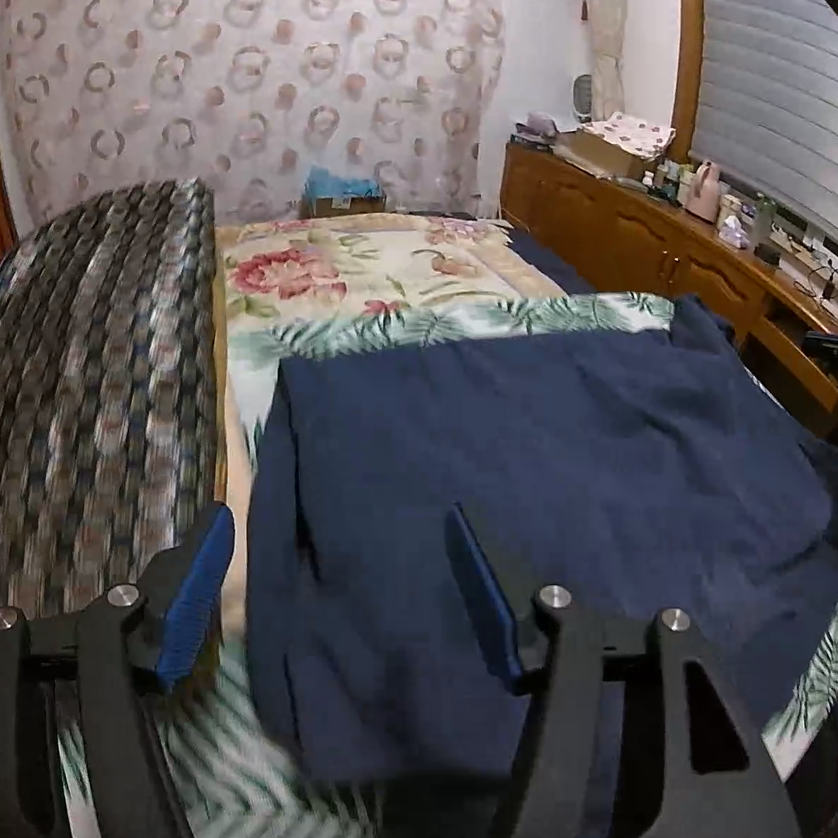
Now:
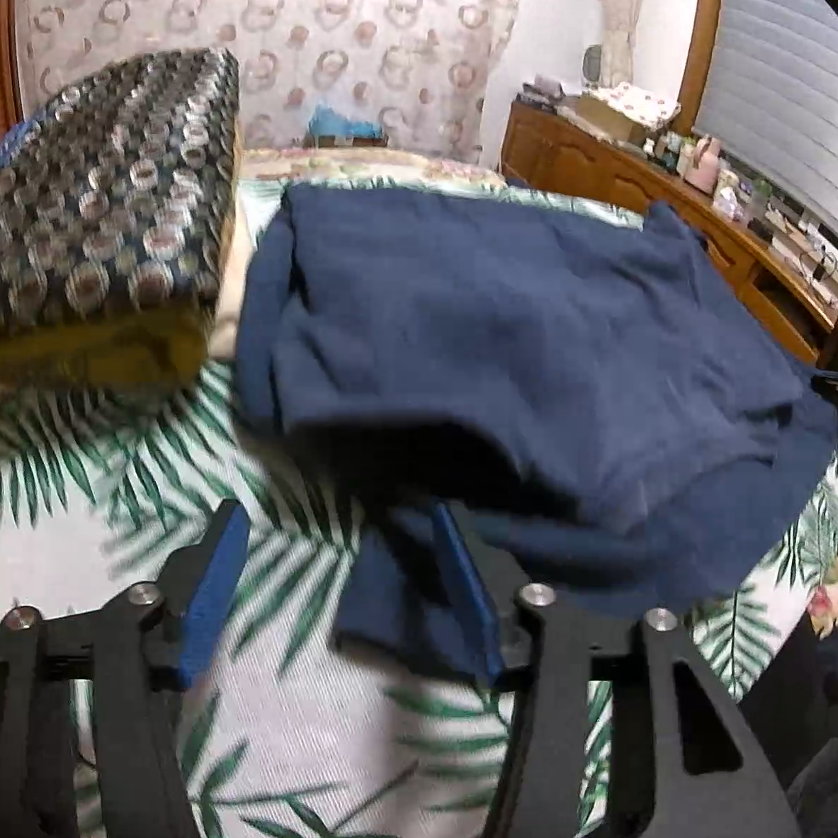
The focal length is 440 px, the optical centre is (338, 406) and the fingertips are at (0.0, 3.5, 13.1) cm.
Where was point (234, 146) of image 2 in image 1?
[213, 334]
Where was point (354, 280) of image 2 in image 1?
[366, 519]
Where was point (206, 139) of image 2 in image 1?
[178, 358]
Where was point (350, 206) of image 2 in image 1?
[355, 387]
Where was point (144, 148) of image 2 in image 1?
[105, 381]
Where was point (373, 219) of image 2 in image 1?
[382, 404]
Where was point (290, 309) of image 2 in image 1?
[298, 580]
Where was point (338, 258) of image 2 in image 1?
[347, 486]
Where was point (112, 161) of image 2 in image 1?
[72, 404]
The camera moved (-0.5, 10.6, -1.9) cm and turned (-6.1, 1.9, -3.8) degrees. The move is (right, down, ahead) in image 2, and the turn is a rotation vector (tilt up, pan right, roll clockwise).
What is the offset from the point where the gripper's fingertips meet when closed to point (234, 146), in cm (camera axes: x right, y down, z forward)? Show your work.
In image 1: (213, 334)
Lens distortion: too large to triangulate
Depth ≈ 24.5 cm
Right of the camera ≈ -6.8 cm
Down from the camera ≈ -17.0 cm
Offset = (right, down, depth) - fingertips = (-6.8, -17.0, 24.5) - (0.0, 3.5, 13.1) = (-6.8, -20.5, 11.4) cm
Between the fingers? no
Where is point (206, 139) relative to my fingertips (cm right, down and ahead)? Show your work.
In image 1: (178, 358)
Lens distortion: too large to triangulate
Depth ≈ 21.5 cm
Right of the camera ≈ -7.8 cm
Down from the camera ≈ -15.6 cm
Offset = (right, down, depth) - fingertips = (-7.8, -15.6, 21.5) - (0.0, 3.5, 13.1) = (-7.8, -19.1, 8.4) cm
Between the fingers? no
